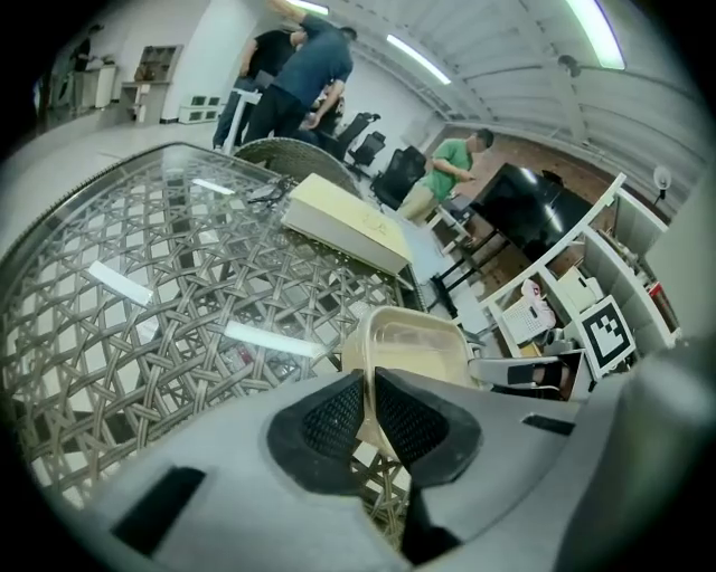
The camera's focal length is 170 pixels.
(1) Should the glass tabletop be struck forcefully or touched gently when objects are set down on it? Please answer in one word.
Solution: Gently
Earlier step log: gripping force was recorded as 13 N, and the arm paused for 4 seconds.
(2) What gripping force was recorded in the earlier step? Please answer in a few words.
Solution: 13 N
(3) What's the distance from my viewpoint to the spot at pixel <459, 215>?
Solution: 200.5 cm
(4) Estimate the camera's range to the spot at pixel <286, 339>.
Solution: 15.0 cm
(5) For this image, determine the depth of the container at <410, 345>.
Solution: 15.2 cm
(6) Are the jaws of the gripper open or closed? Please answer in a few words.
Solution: Closed or nearly closed
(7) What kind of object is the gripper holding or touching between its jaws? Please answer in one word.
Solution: Container
